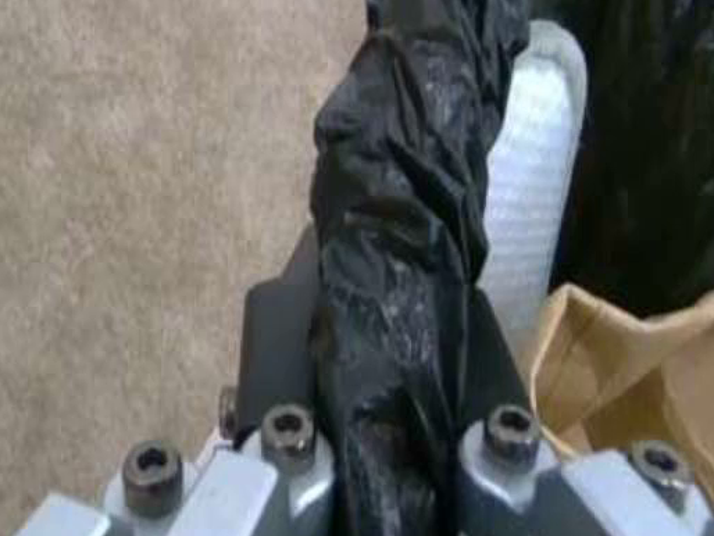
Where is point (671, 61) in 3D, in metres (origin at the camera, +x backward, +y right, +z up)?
(-0.179, 0.079, 0.039)

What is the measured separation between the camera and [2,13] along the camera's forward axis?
21.24 inches

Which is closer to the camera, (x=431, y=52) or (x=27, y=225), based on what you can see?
(x=431, y=52)

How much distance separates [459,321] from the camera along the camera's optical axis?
10.8 cm

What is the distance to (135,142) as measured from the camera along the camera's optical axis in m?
0.58

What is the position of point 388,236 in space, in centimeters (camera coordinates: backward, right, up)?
(-10.8, 0.5, 0.4)

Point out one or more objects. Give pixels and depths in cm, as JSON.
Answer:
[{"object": "black liner", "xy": [406, 190], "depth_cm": 11.0}]

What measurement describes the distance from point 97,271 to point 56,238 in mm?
37

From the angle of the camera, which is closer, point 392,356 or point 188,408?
point 392,356

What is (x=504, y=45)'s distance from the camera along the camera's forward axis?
0.432 feet

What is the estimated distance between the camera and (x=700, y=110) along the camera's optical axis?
0.18 meters

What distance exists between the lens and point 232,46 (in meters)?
0.70

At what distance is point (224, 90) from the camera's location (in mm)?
675

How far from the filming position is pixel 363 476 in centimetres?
9.5

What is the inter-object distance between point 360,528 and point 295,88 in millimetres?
675

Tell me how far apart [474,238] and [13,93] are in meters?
0.52

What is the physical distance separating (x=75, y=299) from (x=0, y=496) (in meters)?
0.12
